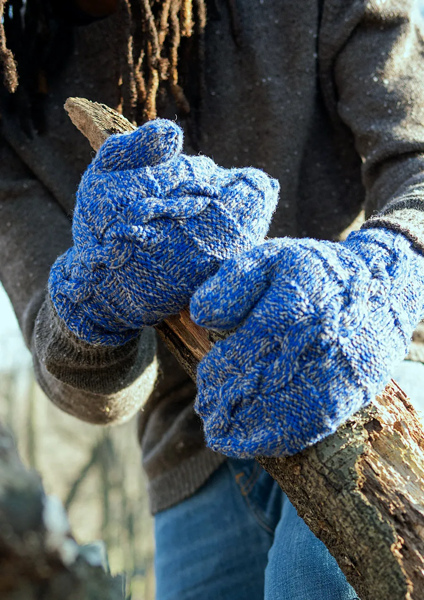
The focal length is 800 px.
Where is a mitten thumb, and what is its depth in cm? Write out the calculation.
Pixel: (233, 289)
Edges: (198, 324), (275, 247)
Span in the image = √((275 - 198)² + (324 - 247)²) = 109 px
True span ≈ 6.1 cm
Distance = focal length × true span / span in the image = 800 × 6.1 / 109 = 44.8 cm
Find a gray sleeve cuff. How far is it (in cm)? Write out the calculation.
Pixel: (92, 370)
Edges: (32, 345), (150, 394)
Span in the image = √((150 - 32)² + (394 - 345)²) = 128 px
True span ≈ 10.0 cm
Distance = focal length × true span / span in the image = 800 × 10.0 / 128 = 62.5 cm
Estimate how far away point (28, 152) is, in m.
0.710
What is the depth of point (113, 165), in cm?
48.9
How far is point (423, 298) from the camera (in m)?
0.474
